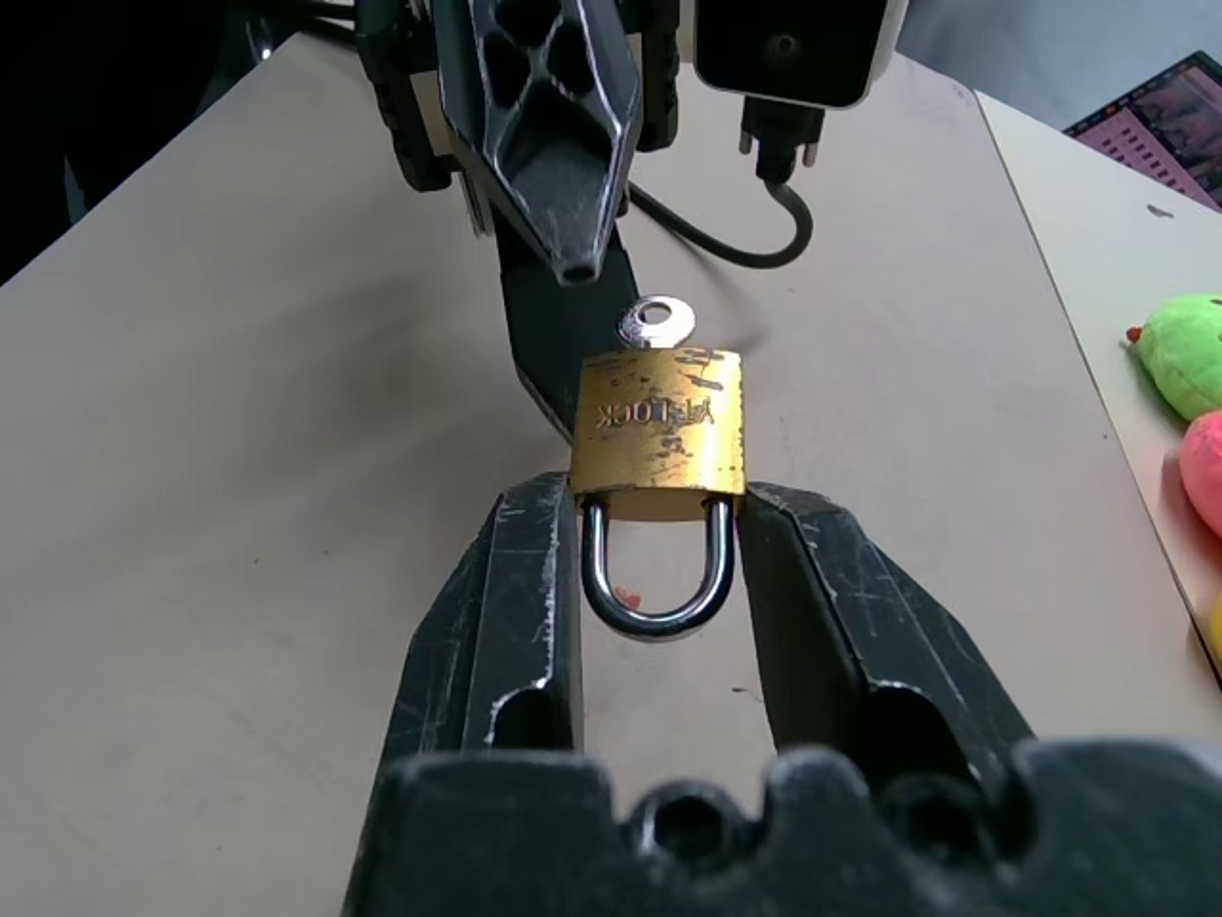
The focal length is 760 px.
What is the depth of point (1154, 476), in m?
0.33
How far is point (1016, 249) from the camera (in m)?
0.45
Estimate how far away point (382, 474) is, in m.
0.20
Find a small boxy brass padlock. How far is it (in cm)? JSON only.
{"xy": [659, 449], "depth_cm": 10.0}
